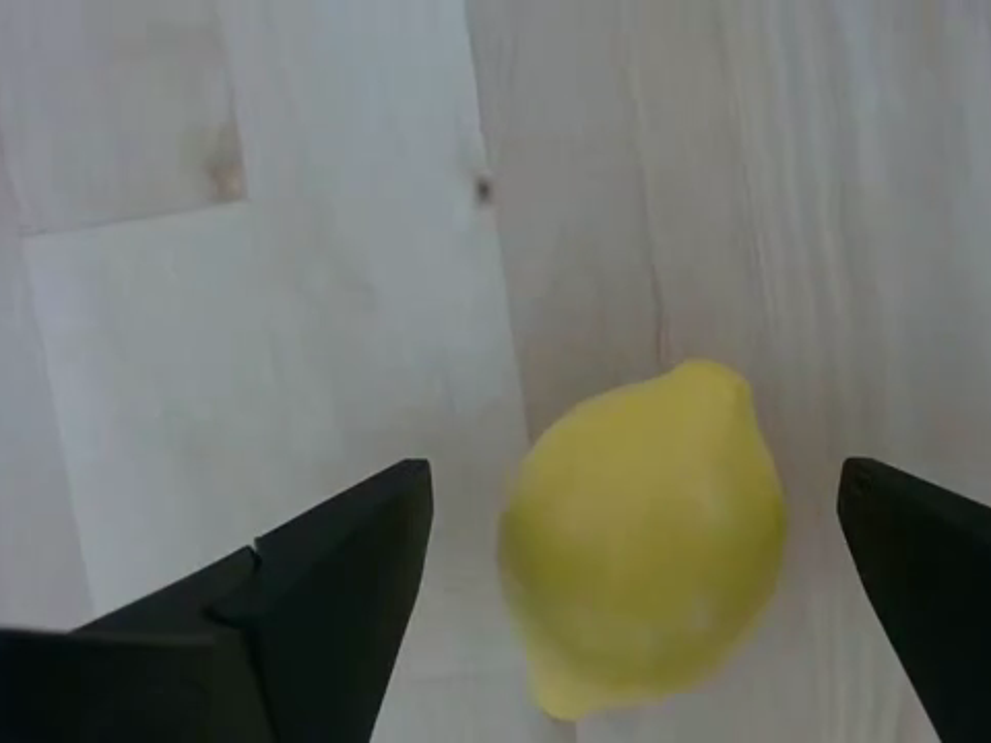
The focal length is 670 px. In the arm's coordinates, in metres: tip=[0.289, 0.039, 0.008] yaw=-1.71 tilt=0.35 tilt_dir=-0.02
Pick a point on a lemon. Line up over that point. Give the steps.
Lemon: pixel (643, 531)
Spot straight below the gripper: (643, 494)
Gap right in the image ≈ -0.001 m
Gap up in the image ≈ -0.001 m
Image right, in the arm's axes = (cos(yaw), sin(yaw)) = (cos(-1.71), sin(-1.71)) = (-0.139, -0.990)
Image up, in the arm's axes = (-sin(yaw), cos(yaw)) = (0.990, -0.139)
Move = gap right × image right + gap up × image up = -0.001 × (-0.139, -0.990) + (-0.001) × (0.990, -0.139) = (-0.001, 0.001) m
New position = tip + move = (0.289, 0.039) + (-0.001, 0.001) = (0.288, 0.040) m
Length of the move = √((-0.001)² + 0.001²) = 0.001 m
Already lined up (within 0.02 m)? 0.001 < 0.02, so yes
